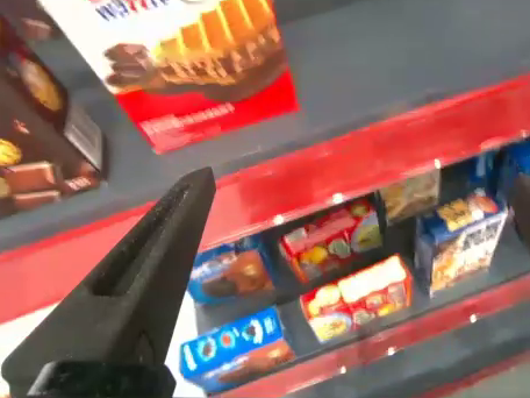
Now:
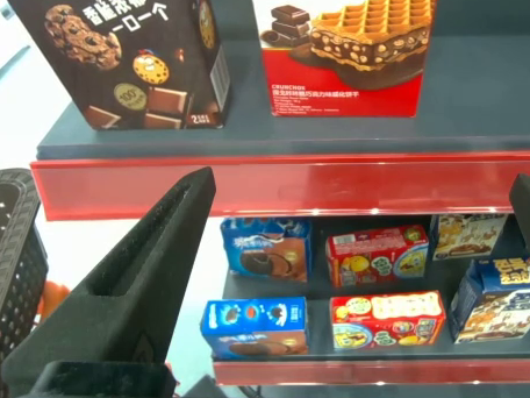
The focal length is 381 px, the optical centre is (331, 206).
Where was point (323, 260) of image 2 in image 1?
[283, 261]
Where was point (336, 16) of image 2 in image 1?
[174, 41]
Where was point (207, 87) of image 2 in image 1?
[69, 149]
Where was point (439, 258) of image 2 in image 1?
[393, 222]
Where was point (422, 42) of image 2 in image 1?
[275, 39]
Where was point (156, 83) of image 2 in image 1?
[10, 163]
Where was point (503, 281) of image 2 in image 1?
[451, 227]
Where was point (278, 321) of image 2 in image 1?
[255, 339]
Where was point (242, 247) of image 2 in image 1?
[199, 278]
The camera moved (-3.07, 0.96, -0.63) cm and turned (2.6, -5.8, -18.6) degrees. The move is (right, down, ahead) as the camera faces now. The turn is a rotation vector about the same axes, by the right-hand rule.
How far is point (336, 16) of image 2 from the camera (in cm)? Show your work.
Same point in image 1: (174, 41)
Lens distortion: small
Corrected for the turn = (174, 41) rotated by (-2.6, 5.8, 18.6) degrees = (274, 32)
Disparity in x = 274 - 336 = -62 px
Pixels from centre = 274 - 331 = -57 px
Depth = (focal length * move right - pixels from centre * move ahead) / disparity = (381 * (-3.07) - (-57) * (-0.63)) / (-62) = (-1169.67 - 35.91) / (-62) = -1205.58 / (-62) = 19.4 cm
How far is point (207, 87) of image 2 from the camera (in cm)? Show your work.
Same point in image 1: (69, 149)
Lens distortion: small
Corrected for the turn = (69, 149) rotated by (-2.6, 5.8, 18.6) degrees = (150, 100)
Disparity in x = 150 - 207 = -57 px
Pixels from centre = 150 - 331 = -181 px
Depth = (focal length * move right - pixels from centre * move ahead) / disparity = (381 * (-3.07) - (-181) * (-0.63)) / (-57) = (-1169.67 - 114.03) / (-57) = -1283.7 / (-57) = 22.5 cm
